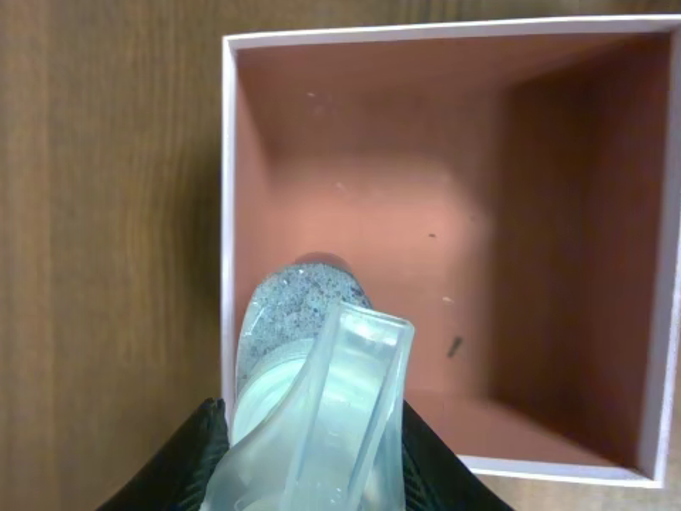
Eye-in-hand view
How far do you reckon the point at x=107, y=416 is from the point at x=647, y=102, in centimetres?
approx. 37.6 cm
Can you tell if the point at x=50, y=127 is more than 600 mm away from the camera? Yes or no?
no
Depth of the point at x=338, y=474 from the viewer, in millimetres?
approx. 84 mm
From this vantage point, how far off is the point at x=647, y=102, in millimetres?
approx. 214 mm
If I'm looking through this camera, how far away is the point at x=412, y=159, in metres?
approx. 0.288 m
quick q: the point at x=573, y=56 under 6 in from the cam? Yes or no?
no
